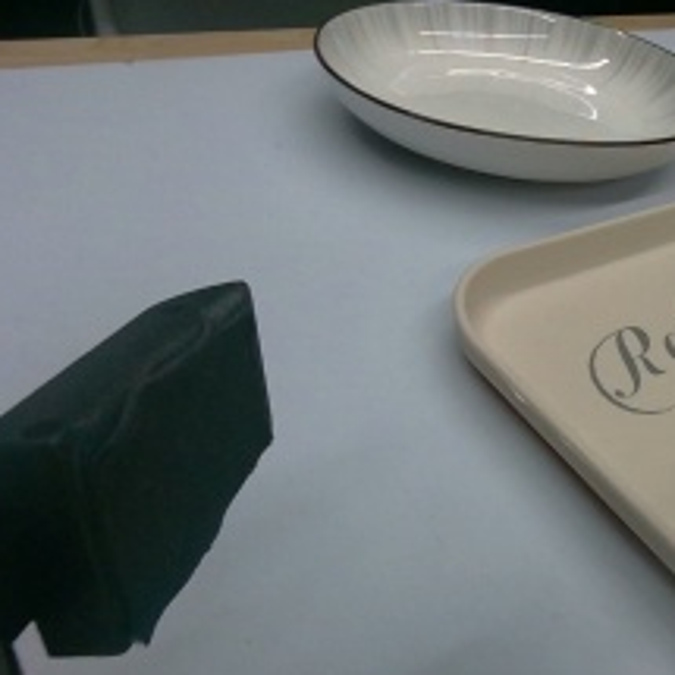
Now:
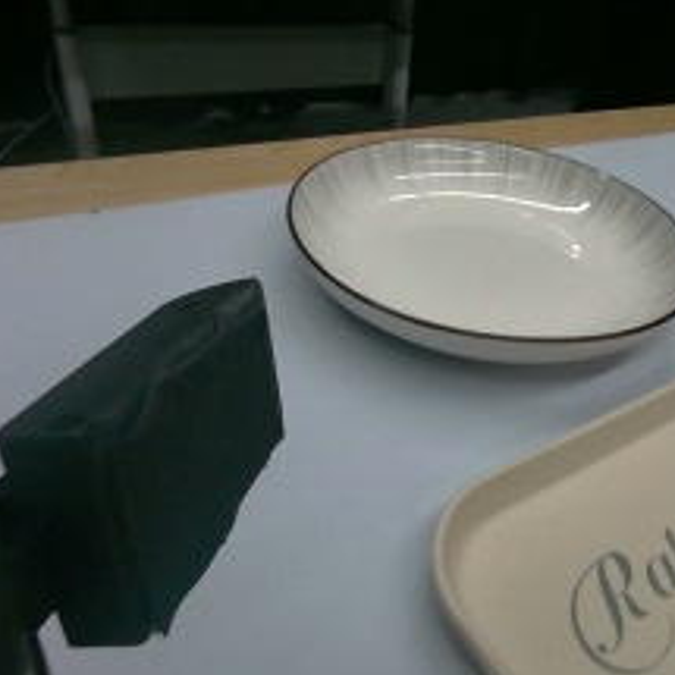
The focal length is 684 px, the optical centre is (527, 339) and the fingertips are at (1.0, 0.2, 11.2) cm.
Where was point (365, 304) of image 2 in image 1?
[390, 112]
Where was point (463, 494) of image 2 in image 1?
[485, 261]
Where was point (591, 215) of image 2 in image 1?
[616, 73]
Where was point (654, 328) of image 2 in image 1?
out of view
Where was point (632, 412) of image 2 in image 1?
[653, 216]
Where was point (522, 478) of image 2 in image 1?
[544, 263]
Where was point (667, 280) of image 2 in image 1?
out of view
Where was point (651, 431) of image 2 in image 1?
[672, 241]
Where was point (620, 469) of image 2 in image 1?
[640, 267]
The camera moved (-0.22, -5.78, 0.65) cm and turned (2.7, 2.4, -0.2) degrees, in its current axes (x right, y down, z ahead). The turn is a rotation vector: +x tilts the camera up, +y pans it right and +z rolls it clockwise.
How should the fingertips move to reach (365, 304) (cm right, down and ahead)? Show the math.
Match in image 1: (390, 112)
Lens distortion: small
Corrected for the turn = (390, 112) rotated by (-2.7, -2.4, 0.2) degrees = (363, 145)
Parallax in y = 145 − 304 = -159 px
Pixels from centre = 145 − 339 = -194 px
Depth = (focal length × move down − pixels from centre × move ahead) ÷ parallax = (684 × (-5.78) − (-194) × 0.65) ÷ (-159) = (-3953.52 − (-126.1)) ÷ (-159) = -3827.42 ÷ (-159) = 24.1 cm
Right of the camera = (x − centre x) × depth ÷ focal length = (365 − 527) × 24.1 ÷ 684 = -5.7 cm
Down from the camera = (y − centre y) × depth ÷ focal length = (304 − 339) × 24.1 ÷ 684 = -1.2 cm
From the fingertips = (right, down, depth) − fingertips = (-5.7, -1.2, 24.1) − (1.0, 0.2, 11.2) = (-6.7, -1.4, 12.9) cm
Between the fingers? no
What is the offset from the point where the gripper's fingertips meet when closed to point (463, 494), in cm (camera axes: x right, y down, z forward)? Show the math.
Match in image 1: (485, 261)
Lens distortion: small
Corrected for the turn = (485, 261) rotated by (-2.7, -2.4, 0.2) degrees = (457, 293)
Parallax in y = 293 − 494 = -201 px
Pixels from centre = 293 − 339 = -46 px
Depth = (focal length × move down − pixels from centre × move ahead) ÷ parallax = (684 × (-5.78) − (-46) × 0.65) ÷ (-201) = (-3953.52 − (-29.9)) ÷ (-201) = -3923.62 ÷ (-201) = 19.5 cm
Right of the camera = (x − centre x) × depth ÷ focal length = (463 − 527) × 19.5 ÷ 684 = -1.8 cm
Down from the camera = (y − centre y) × depth ÷ focal length = (494 − 339) × 19.5 ÷ 684 = 4.4 cm
From the fingertips = (right, down, depth) − fingertips = (-1.8, 4.4, 19.5) − (1.0, 0.2, 11.2) = (-2.8, 4.2, 8.3) cm
Between the fingers? no
